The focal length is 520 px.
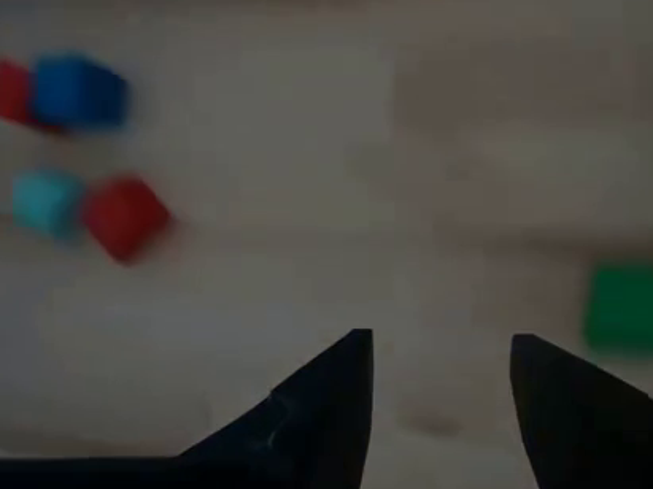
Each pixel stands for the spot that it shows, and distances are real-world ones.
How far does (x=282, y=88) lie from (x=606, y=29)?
15.3 cm

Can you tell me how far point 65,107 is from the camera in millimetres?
281

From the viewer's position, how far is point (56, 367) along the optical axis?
316 mm

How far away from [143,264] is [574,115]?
0.757 feet

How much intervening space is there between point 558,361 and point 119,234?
0.796 feet

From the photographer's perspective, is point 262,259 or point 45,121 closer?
point 262,259

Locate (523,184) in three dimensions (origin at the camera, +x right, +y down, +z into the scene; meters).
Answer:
(0.087, -0.027, 0.222)

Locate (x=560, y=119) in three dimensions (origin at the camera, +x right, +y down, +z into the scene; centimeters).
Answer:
(10.2, -5.5, 21.7)

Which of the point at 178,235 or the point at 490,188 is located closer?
the point at 490,188

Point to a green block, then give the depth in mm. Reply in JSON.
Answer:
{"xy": [629, 305], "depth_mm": 188}

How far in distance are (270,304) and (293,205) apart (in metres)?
0.05

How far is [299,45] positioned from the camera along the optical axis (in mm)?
266

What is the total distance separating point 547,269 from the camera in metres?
0.22

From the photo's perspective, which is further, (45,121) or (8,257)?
(8,257)

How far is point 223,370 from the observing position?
0.28 metres

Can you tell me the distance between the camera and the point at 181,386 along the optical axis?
11.18 inches

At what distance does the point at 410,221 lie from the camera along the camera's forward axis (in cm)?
24.1

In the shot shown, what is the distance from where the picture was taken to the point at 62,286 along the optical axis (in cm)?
31.6
